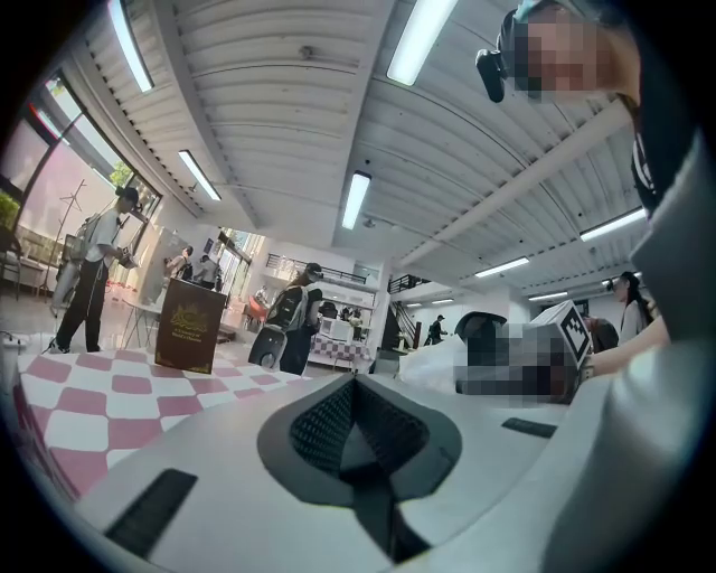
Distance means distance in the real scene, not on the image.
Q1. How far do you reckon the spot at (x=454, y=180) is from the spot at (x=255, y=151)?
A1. 2.76 m.

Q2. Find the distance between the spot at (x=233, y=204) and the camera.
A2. 2.99 m.

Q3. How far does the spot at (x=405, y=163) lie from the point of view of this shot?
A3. 1.77 m.

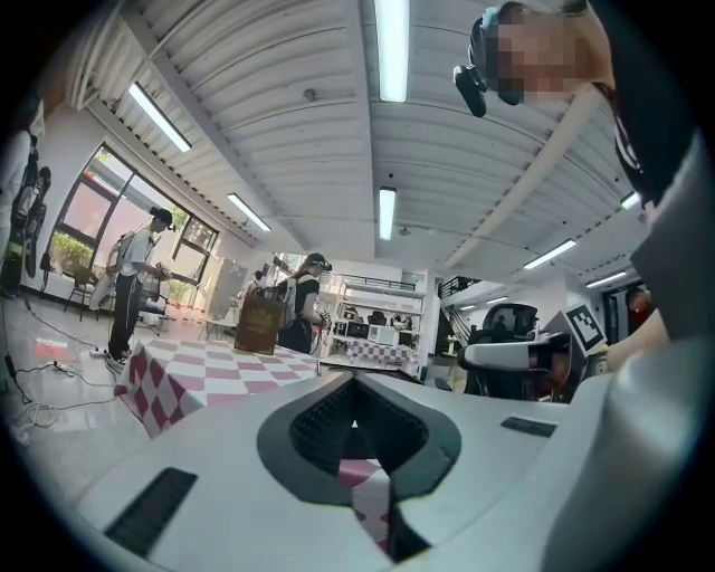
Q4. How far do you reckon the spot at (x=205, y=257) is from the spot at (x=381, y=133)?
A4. 4.67 m.

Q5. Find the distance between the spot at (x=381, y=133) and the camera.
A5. 1.47 m.

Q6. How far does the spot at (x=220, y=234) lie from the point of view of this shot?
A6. 3.55 m.

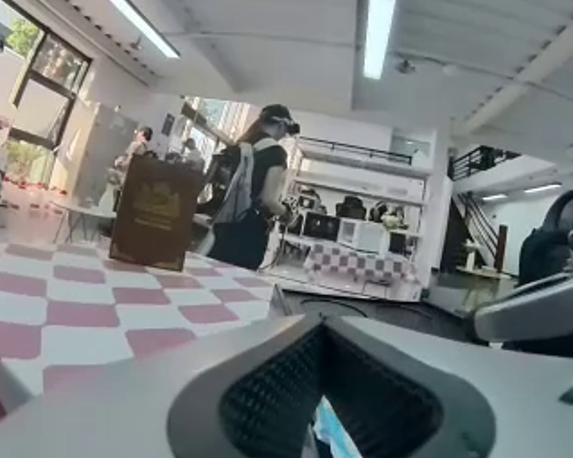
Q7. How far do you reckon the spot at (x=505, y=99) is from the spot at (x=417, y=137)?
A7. 1.51 m.

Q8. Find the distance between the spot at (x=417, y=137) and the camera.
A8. 3.77 m.

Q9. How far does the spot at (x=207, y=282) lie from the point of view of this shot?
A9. 0.57 m.

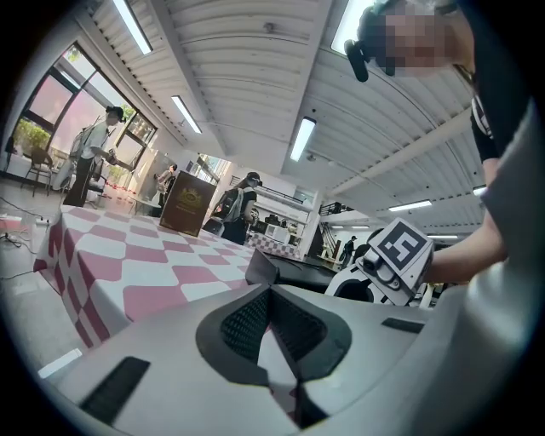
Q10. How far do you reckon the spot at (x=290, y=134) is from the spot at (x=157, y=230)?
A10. 2.61 m.

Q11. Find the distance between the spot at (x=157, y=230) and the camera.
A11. 0.34 m.

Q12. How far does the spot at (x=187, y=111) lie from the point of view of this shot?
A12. 1.94 m.

